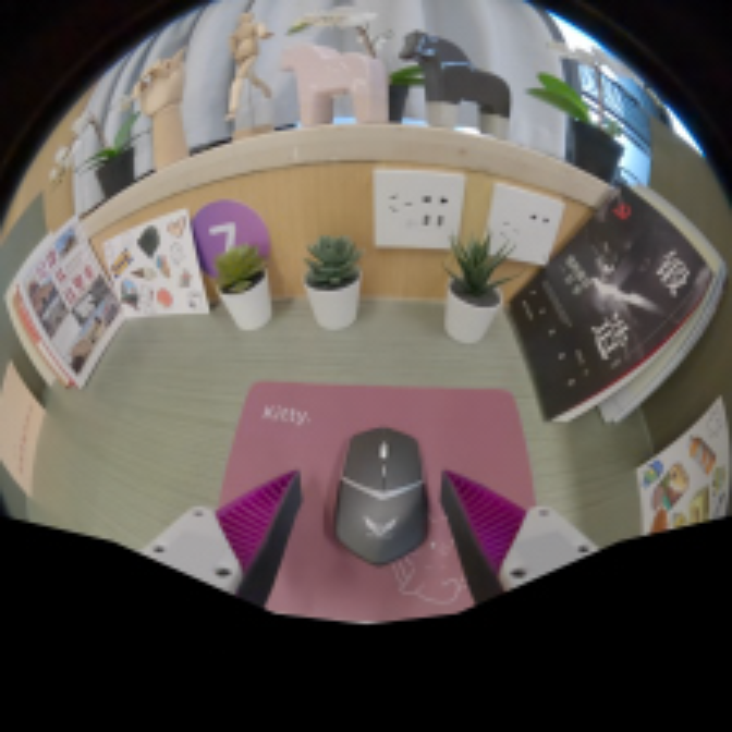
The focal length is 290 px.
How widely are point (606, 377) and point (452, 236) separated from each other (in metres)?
0.209

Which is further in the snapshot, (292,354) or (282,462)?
(292,354)

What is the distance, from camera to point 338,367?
28.5 cm

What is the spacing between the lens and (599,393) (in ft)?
0.619

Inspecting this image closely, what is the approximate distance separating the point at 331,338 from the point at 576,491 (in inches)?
11.83

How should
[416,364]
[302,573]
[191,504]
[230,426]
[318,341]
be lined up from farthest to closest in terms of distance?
[318,341] > [416,364] > [230,426] > [191,504] > [302,573]

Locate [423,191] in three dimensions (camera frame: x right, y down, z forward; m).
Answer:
(0.055, -0.169, 0.238)

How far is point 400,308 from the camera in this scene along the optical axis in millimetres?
340

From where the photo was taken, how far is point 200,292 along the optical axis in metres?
0.329

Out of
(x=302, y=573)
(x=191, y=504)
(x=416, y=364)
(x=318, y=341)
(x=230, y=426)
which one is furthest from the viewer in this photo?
(x=318, y=341)

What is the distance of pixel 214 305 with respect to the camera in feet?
1.181

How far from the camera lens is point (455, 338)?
1.007 feet

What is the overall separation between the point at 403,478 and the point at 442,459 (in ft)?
0.181

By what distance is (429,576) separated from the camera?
0.525ft

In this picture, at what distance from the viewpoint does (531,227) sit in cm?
25.0

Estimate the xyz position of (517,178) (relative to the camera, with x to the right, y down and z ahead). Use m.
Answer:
(0.155, -0.191, 0.213)

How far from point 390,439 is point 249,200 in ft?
0.915

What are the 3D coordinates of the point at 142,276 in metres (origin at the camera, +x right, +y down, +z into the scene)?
(-0.335, -0.133, 0.310)

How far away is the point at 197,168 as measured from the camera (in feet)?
0.698

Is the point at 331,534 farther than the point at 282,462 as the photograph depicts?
No

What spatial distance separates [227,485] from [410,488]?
0.151m

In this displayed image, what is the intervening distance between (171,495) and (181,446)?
52 millimetres

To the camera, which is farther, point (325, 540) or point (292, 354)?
point (292, 354)
